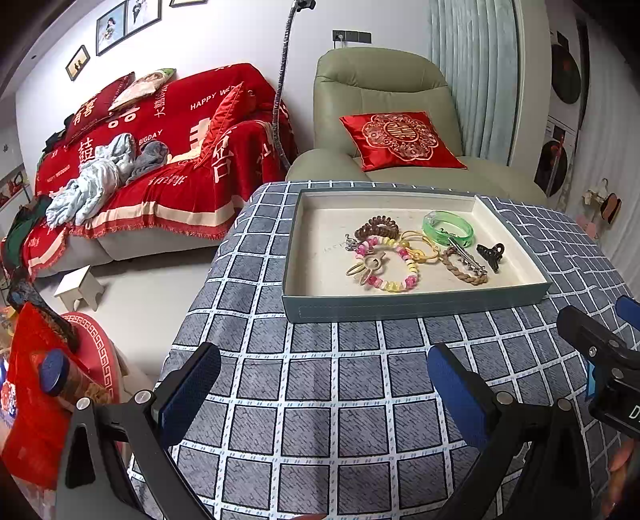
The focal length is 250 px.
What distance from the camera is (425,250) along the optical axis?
0.908 ft

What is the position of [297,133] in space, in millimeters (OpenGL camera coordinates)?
(-167, 902, -1405)

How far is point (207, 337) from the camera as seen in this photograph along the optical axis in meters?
0.199

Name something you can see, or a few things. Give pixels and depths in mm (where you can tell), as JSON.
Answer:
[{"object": "shallow grey tray", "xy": [412, 306], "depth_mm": 197}, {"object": "braided brown band", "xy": [463, 267]}, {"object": "pink-and-yellow bead bracelet", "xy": [393, 262]}, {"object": "brown coil hair tie", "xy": [376, 228]}, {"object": "green bangle", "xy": [447, 228]}, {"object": "small white stool", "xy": [77, 286]}]

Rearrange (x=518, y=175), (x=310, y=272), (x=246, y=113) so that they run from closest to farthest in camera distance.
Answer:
(x=310, y=272) → (x=518, y=175) → (x=246, y=113)

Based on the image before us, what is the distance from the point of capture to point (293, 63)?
1.120 metres

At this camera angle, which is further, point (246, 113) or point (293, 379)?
point (246, 113)

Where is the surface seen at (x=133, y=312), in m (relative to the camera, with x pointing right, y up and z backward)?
(-0.911, -0.185, -0.921)

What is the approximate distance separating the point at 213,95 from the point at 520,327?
5.252 feet

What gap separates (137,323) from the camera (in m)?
0.878

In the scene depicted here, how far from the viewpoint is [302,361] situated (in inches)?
7.36

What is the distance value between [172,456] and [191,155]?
1.374 meters

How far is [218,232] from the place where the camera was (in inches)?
32.83

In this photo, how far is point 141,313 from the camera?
36.17 inches

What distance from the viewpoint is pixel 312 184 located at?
17.09 inches

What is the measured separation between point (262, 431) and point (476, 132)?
4.782 feet

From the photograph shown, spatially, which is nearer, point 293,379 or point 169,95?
point 293,379

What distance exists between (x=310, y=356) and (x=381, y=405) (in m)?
0.068
